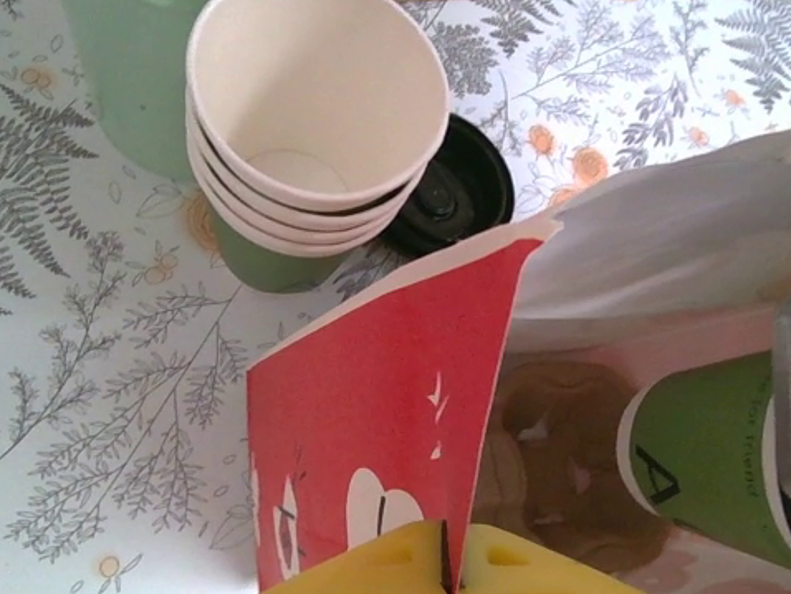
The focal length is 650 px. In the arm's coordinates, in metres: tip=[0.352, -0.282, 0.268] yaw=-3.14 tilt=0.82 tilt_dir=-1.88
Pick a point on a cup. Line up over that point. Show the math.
Cup: pixel (320, 95)
Where the gripper would land: (292, 540)
Gap right in the image ≈ -0.009 m (measured in the arm's xy plane; from this camera angle, the point appears right of the landing spot)
Gap up in the image ≈ 0.183 m
Image right, in the arm's axes = (cos(yaw), sin(yaw)) = (cos(-3.14), sin(-3.14)) = (-1.000, -0.002)
Image up, in the arm's axes = (-sin(yaw), cos(yaw)) = (0.002, -1.000)
Move = gap right · image right + gap up · image up = -0.009 · (-1.000, -0.002) + 0.183 · (0.002, -1.000) = (0.009, -0.183) m
Target = tip + move = (0.352, -0.282) + (0.009, -0.183) = (0.361, -0.465) m
Distance to move = √(0.009² + (-0.183)²) = 0.183 m
Lined up before the move (within 0.02 m)? 0.183 ≥ 0.02, so no
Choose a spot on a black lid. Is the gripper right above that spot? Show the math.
Black lid: pixel (462, 196)
Where the gripper would land: (292, 540)
Gap right in the image ≈ 0.085 m
Gap up in the image ≈ 0.193 m
Image right, in the arm's axes = (cos(yaw), sin(yaw)) = (cos(-3.14), sin(-3.14)) = (-1.000, -0.002)
Image up, in the arm's axes = (-sin(yaw), cos(yaw)) = (0.002, -1.000)
Move = gap right · image right + gap up · image up = 0.085 · (-1.000, -0.002) + 0.193 · (0.002, -1.000) = (-0.085, -0.193) m
Target = tip + move = (0.352, -0.282) + (-0.085, -0.193) = (0.267, -0.475) m
Distance to move = √((-0.085)² + (-0.193)²) = 0.211 m
Lined up (within 0.02 m)? 0.211 ≥ 0.02, so no
